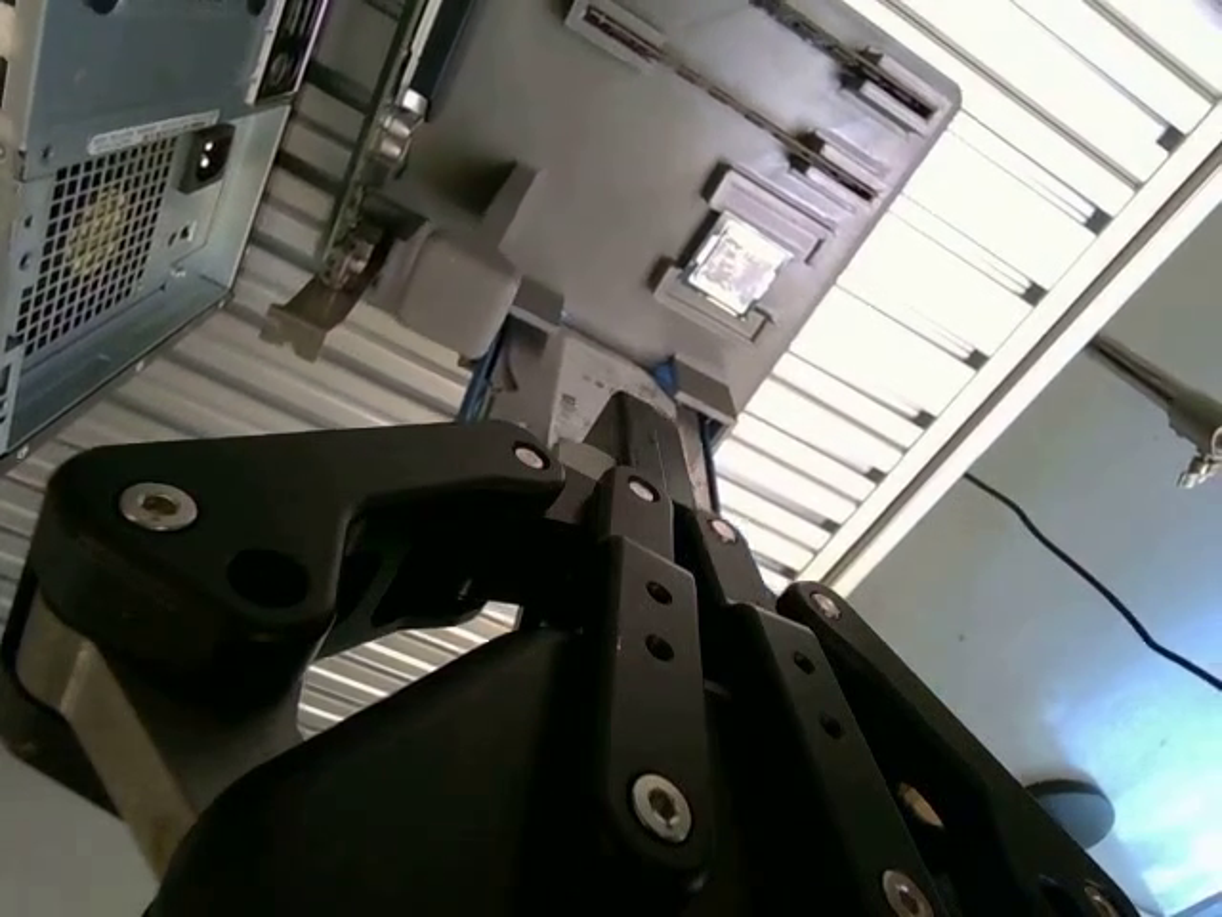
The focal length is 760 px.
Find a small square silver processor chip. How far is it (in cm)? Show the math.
Location: (736, 266)
Edge pixels: (712, 301), (759, 232)
Apparent span = sqrt((759 - 712)**2 + (301 - 232)**2) = 83 px
Physical span ~ 3.6 cm
Distance from the camera = focal length * physical span / apparent span = 760 * 3.6 / 83 = 33.0 cm
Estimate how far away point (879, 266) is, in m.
0.35
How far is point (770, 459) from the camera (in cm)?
41.0
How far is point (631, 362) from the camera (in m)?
0.36
